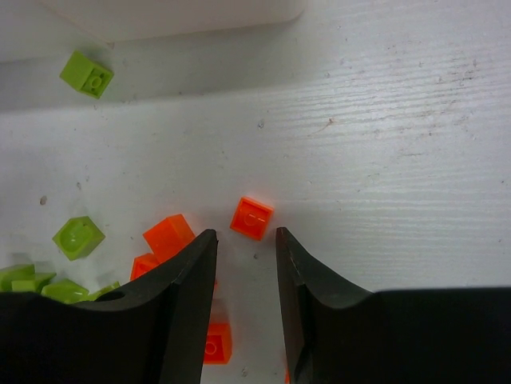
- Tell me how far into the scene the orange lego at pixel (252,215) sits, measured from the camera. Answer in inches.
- ~5.8 inches
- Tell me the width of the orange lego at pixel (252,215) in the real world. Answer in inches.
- ~0.6 inches
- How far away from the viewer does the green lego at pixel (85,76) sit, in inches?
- ~5.9 inches
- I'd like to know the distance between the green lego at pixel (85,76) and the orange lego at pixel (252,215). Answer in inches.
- ~4.1 inches
